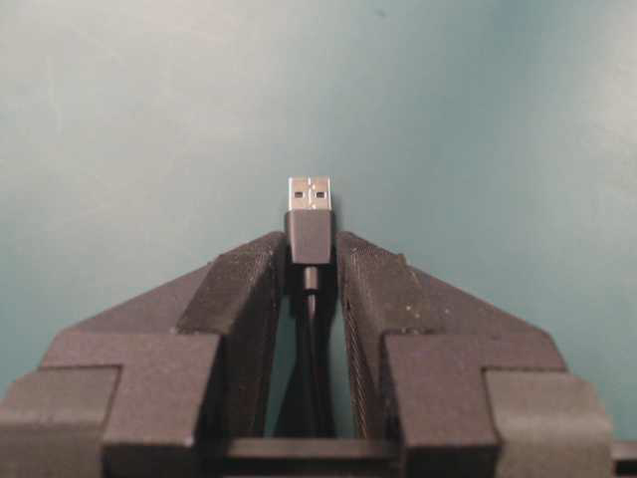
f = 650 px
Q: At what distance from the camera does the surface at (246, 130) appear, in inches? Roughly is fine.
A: 7 in
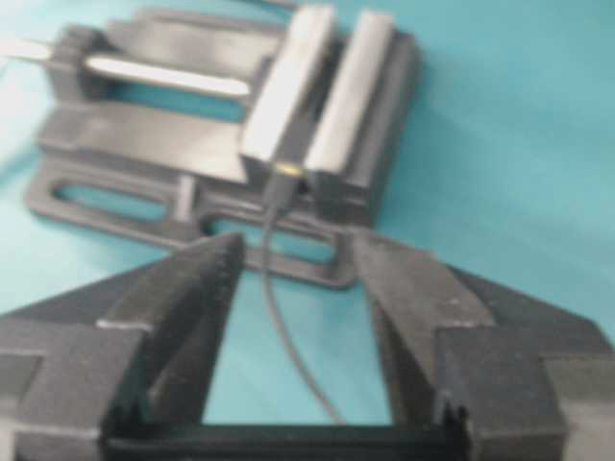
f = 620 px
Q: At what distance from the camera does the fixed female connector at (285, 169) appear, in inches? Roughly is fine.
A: 11 in
